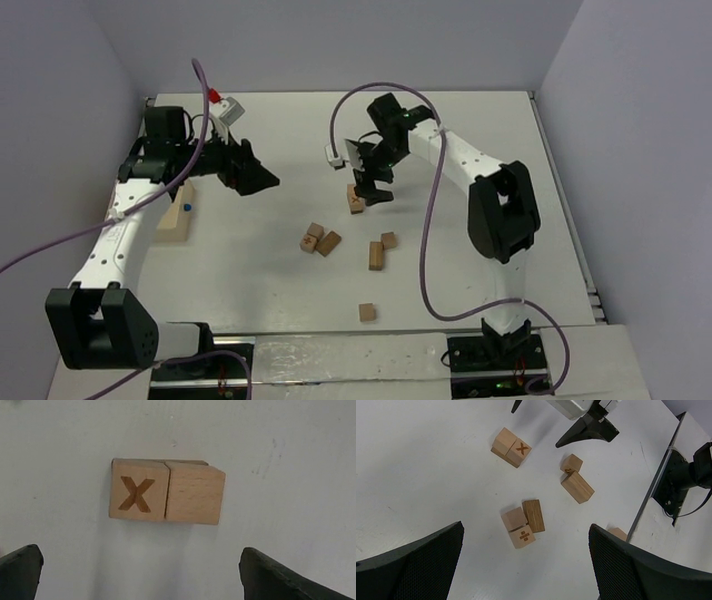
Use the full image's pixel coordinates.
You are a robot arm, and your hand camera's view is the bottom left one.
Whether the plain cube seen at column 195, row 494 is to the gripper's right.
yep
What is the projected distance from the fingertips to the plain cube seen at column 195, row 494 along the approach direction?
4.6 cm
